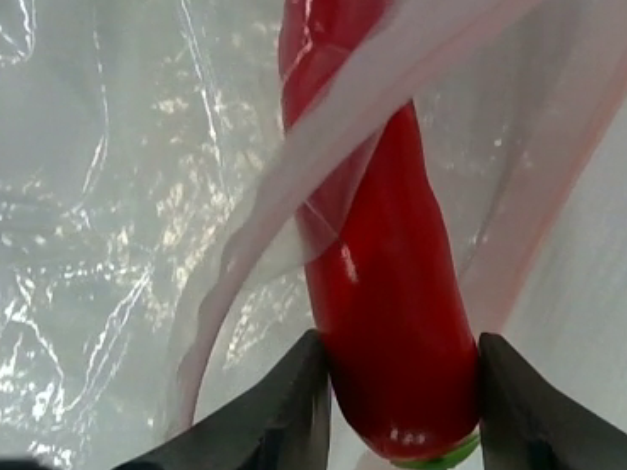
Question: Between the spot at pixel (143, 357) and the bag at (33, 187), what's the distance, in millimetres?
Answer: 58 mm

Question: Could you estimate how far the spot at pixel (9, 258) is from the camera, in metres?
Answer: 0.211 m

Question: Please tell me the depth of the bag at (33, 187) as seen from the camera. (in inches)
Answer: 8.0 in

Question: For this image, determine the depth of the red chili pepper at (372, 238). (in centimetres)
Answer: 12.9 cm

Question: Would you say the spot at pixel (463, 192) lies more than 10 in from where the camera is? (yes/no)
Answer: No

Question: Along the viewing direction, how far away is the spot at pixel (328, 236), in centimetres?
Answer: 13.3 cm

